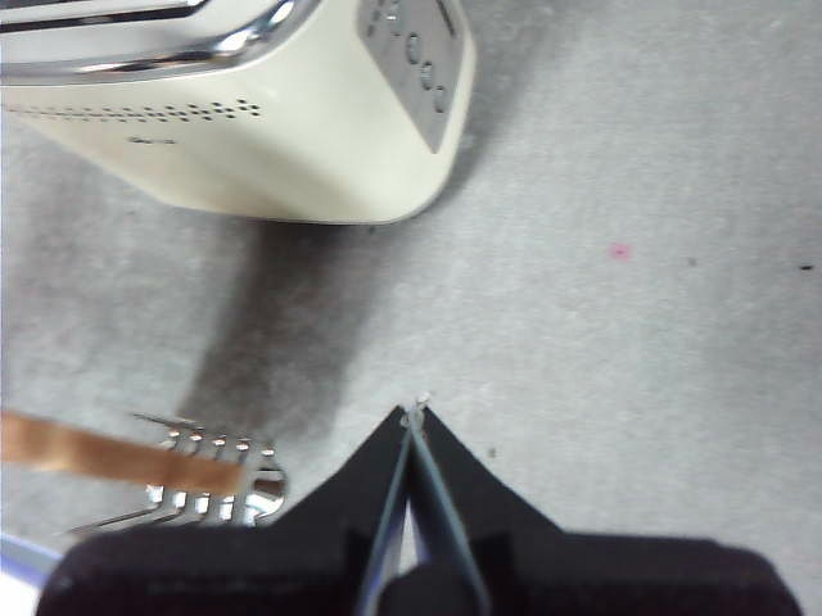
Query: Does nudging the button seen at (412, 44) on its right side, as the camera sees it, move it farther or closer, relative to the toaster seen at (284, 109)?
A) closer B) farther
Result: A)
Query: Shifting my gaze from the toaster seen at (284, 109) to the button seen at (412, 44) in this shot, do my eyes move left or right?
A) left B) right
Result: B)
